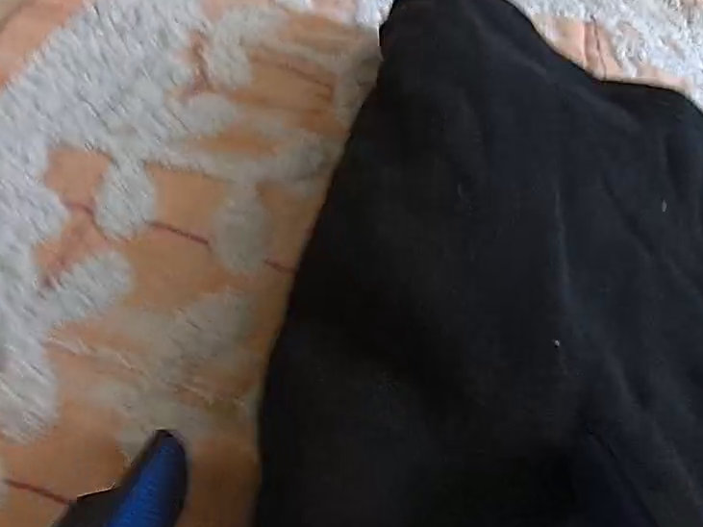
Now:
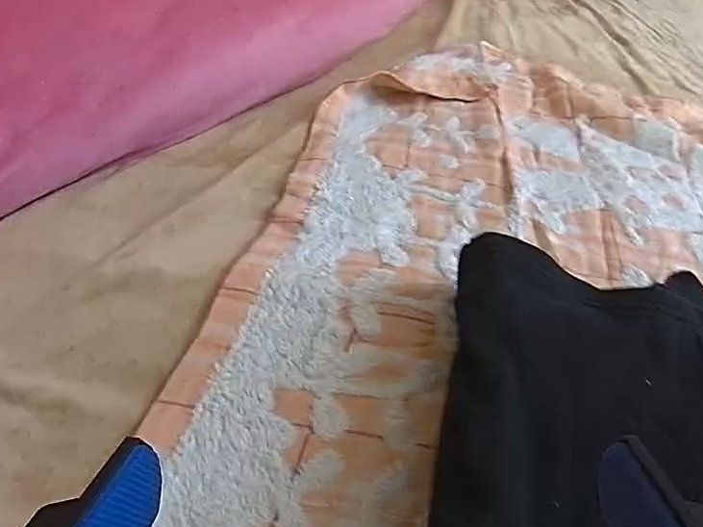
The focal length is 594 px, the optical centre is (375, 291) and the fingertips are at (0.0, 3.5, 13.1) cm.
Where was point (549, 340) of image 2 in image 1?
[532, 104]
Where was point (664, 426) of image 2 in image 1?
[689, 276]
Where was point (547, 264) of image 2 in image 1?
[527, 29]
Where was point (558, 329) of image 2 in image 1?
[545, 94]
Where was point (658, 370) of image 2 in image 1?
[678, 197]
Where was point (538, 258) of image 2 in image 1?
[514, 16]
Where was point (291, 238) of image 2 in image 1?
out of view
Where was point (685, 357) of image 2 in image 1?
out of view
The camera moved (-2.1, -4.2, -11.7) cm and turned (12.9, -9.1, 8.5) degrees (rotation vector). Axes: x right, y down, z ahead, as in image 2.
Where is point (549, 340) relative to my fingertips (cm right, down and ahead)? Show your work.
In image 1: (532, 104)
Lens distortion: large, but it mostly cancels out here
Without the rotation = (532, 104) rotated by (-12.9, 9.1, -8.5) degrees = (607, 210)
Parallax in y = 210 - 340 = -130 px
Pixels from centre = 210 - 291 = -81 px
Depth = (focal length * move down - pixels from centre * move ahead) / parallax = (594 * (-4.2) - (-81) * (-11.7)) / (-130) = (-2494.8 - 947.7) / (-130) = -3442.5 / (-130) = 26.5 cm
Right of the camera ≈ 8.0 cm
Down from the camera ≈ 2.3 cm
From the fingertips = (right, down, depth) - fingertips = (8.0, 2.3, 26.5) - (0.0, 3.5, 13.1) = (8.0, -1.2, 13.4) cm
Between the fingers? no
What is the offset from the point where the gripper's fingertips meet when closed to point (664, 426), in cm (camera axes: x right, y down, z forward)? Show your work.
In image 1: (689, 276)
Lens distortion: large, but it mostly cancels out here
Without the rotation = (689, 276) rotated by (-12.9, 9.1, -8.5) degrees = (830, 357)
Parallax in x = 830 - 664 = 166 px
Pixels from centre = 830 - 375 = 455 px
Depth = (focal length * move right - pixels from centre * move ahead) / parallax = (594 * (-2.1) - 455 * (-11.7)) / 166 = (-1247.4 - (-5323.5)) / 166 = 4076.1 / 166 = 24.6 cm
Right of the camera ≈ 13.4 cm
Down from the camera ≈ 6.2 cm
From the fingertips = (right, down, depth) - fingertips = (13.4, 6.2, 24.6) - (0.0, 3.5, 13.1) = (13.4, 2.7, 11.5) cm
Between the fingers? no
